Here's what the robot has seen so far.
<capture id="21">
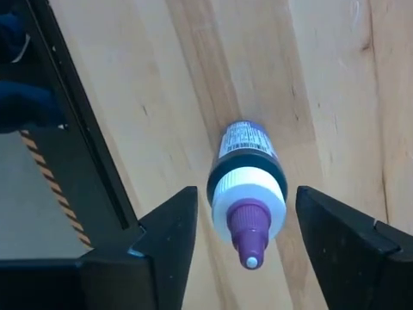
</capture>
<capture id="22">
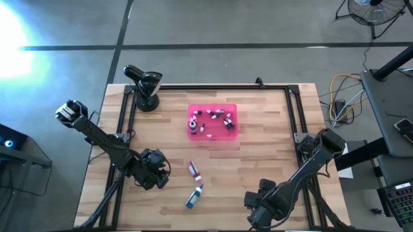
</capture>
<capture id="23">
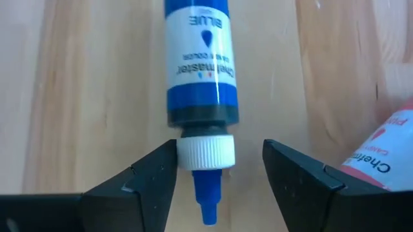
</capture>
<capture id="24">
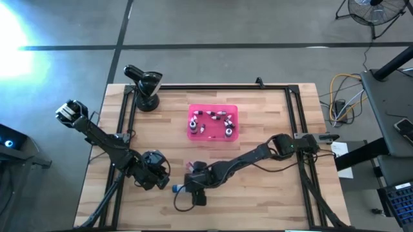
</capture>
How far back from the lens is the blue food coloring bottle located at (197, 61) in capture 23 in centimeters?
Approximately 9.2 centimetres

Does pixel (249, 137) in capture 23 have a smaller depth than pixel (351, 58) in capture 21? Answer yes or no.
Yes

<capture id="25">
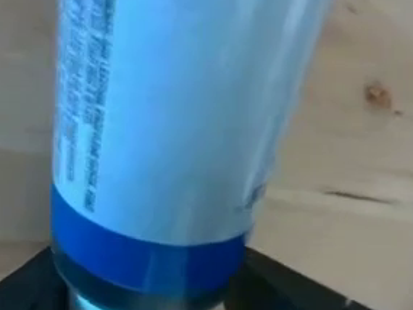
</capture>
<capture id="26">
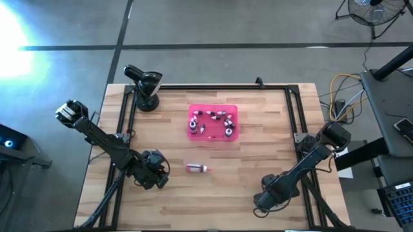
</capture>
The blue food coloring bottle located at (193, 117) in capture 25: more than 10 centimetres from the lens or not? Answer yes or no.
No

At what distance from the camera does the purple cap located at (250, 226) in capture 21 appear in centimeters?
Approximately 8.4 centimetres

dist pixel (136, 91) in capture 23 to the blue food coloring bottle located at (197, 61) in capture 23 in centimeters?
Approximately 5.4 centimetres

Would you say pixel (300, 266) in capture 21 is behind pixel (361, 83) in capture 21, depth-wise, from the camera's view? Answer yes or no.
Yes

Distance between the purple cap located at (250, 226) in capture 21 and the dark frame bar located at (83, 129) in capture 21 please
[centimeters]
Approximately 15.3 centimetres

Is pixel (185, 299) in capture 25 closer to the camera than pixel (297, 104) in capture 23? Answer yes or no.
Yes

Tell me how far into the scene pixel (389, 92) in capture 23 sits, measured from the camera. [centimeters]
Approximately 11.5 centimetres

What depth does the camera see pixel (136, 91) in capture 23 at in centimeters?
Approximately 12.8 centimetres

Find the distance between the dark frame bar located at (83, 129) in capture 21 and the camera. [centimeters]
Approximately 19.6 centimetres

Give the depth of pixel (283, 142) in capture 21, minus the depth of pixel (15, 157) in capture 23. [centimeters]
5.5 centimetres

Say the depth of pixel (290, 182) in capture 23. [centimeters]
Approximately 8.2 centimetres

